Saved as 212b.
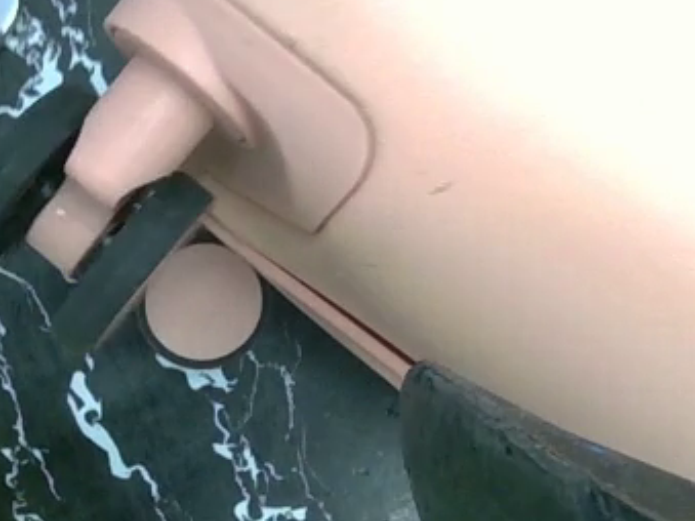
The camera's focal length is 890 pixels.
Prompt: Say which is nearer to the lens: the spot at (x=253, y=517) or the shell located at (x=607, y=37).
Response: The shell located at (x=607, y=37), it seems.

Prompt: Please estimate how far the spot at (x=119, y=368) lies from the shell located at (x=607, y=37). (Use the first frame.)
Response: 27.2 cm or so.

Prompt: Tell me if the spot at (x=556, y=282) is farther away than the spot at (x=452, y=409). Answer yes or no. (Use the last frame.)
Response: Yes

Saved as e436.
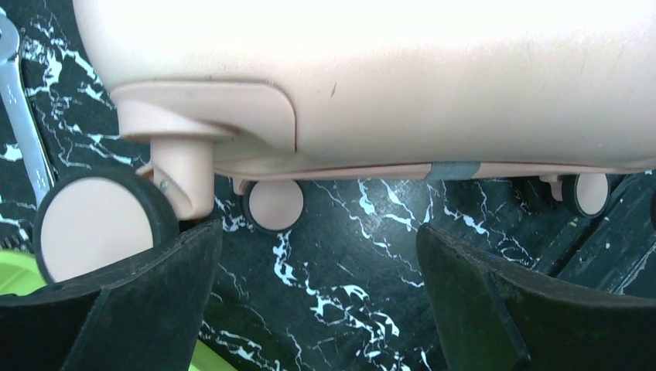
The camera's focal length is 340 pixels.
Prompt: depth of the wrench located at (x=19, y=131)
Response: About 30.4 cm.

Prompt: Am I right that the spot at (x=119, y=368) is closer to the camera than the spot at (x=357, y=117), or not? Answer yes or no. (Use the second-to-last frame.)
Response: No

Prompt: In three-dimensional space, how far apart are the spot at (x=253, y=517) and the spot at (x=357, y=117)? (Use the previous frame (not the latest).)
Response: Best guess: 26.1 cm.

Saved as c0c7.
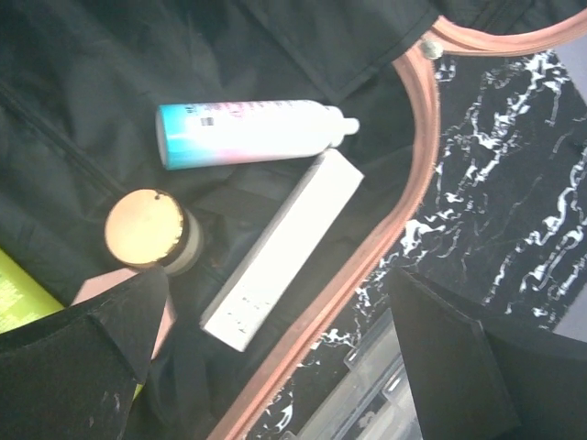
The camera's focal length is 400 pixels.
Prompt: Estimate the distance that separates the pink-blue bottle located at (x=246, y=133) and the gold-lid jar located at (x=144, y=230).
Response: Roughly 9.6 cm.

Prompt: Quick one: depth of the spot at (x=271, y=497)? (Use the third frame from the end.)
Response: It's roughly 39.3 cm from the lens.

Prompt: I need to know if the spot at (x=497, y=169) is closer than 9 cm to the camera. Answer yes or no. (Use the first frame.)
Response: No

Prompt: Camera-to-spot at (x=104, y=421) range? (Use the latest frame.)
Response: 9.5 cm.

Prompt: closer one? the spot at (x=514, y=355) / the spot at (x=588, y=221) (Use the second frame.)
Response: The spot at (x=514, y=355) is closer to the camera.

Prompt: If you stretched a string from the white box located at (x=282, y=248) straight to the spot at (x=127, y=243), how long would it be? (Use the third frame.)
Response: 10.9 cm or so.

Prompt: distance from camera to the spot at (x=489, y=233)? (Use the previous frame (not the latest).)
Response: Maybe 35.3 cm.

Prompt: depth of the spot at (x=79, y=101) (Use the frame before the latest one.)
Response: It's roughly 31.0 cm from the lens.

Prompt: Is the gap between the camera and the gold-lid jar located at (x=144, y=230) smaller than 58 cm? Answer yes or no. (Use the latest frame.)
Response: Yes

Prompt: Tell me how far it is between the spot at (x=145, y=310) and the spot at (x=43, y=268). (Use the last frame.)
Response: Estimated: 21.7 cm.

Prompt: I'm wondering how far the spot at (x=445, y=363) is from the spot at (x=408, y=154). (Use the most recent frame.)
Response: Roughly 33.2 cm in a straight line.

